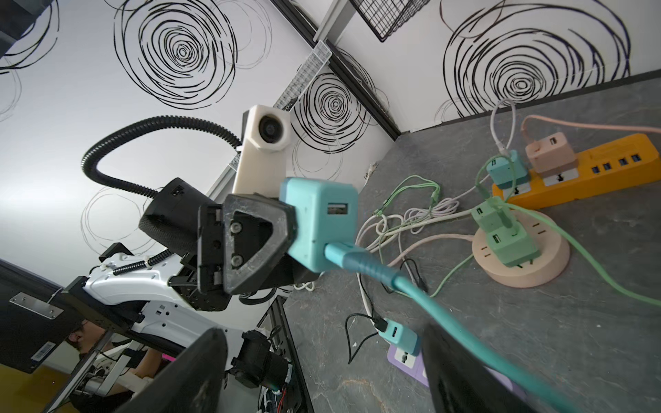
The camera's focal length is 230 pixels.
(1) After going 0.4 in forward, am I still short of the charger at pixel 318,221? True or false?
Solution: True.
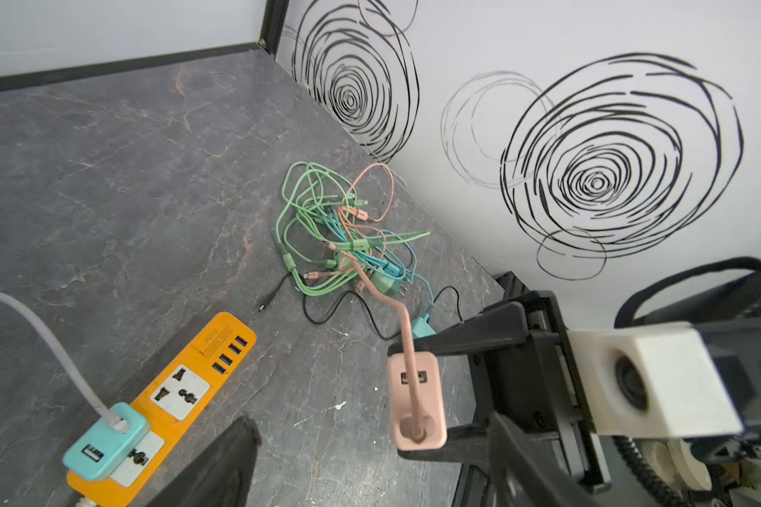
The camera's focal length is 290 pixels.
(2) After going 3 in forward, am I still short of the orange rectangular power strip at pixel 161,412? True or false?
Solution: True.
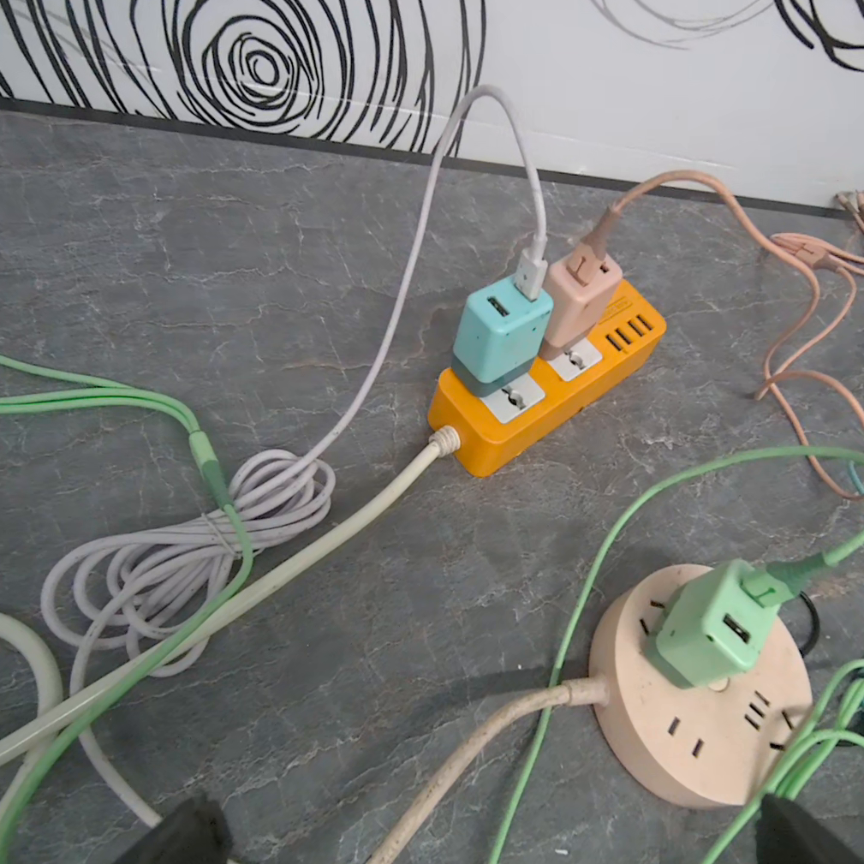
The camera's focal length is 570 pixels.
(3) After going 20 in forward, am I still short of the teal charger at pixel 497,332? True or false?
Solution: False.
